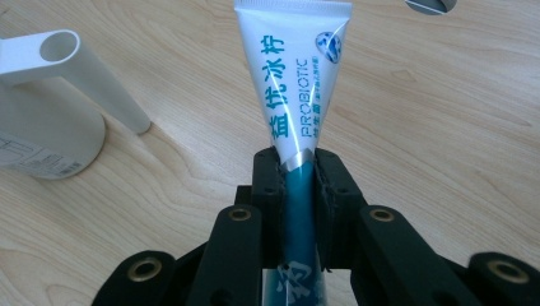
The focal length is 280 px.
Q1. At which pixel can you see a toothpaste tube, and how far away, in centimeters?
A1. [293, 82], 9.1 cm

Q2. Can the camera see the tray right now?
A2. no

